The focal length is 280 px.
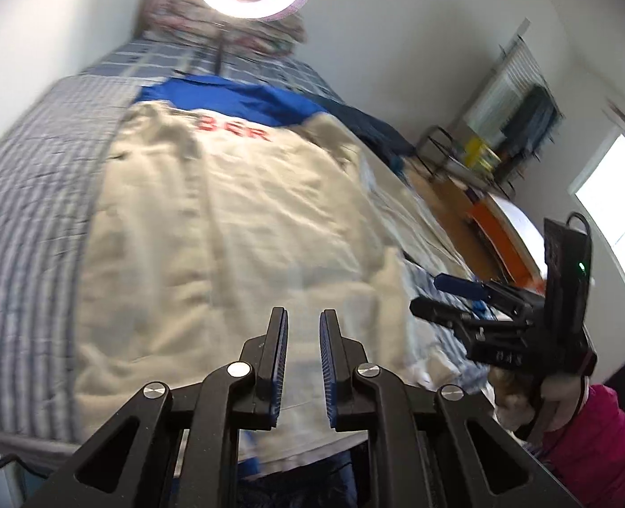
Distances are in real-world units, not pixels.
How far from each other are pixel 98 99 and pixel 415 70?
2181mm

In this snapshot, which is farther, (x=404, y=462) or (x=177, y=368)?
(x=177, y=368)

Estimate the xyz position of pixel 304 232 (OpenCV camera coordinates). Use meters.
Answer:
(-0.012, -0.032, 0.401)

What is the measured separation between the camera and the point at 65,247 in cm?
21.5

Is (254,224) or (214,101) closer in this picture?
(254,224)

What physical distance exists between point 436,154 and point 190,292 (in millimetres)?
2561

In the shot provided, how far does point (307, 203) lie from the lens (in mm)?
454

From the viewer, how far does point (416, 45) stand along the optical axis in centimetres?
153.9

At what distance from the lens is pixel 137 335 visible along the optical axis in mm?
212

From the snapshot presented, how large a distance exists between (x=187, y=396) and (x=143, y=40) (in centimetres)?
142.5

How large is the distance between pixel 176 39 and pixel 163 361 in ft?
4.35

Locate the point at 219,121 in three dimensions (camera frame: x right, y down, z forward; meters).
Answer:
(-0.190, -0.273, 0.499)

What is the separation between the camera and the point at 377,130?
0.72 meters

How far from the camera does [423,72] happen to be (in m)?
1.76

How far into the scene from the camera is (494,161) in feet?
7.04

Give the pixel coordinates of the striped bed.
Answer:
(11, 233)

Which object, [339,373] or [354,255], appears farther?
[354,255]

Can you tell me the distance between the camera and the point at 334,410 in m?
0.07
